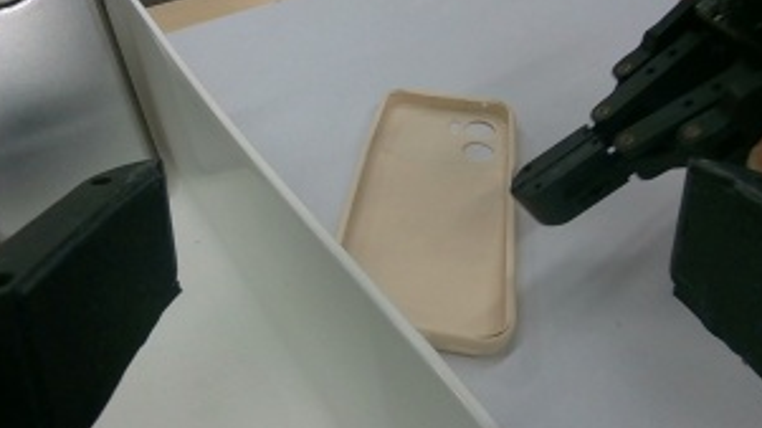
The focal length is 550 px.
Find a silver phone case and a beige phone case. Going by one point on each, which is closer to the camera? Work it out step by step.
Silver phone case: pixel (8, 92), depth ≈ 23.8 cm
Beige phone case: pixel (439, 206), depth ≈ 29.0 cm
Comparison: 23.8 < 29.0
Closer: silver phone case
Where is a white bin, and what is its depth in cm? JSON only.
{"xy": [262, 257], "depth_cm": 20.2}
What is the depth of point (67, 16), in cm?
24.6
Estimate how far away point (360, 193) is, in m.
0.295
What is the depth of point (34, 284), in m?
0.060
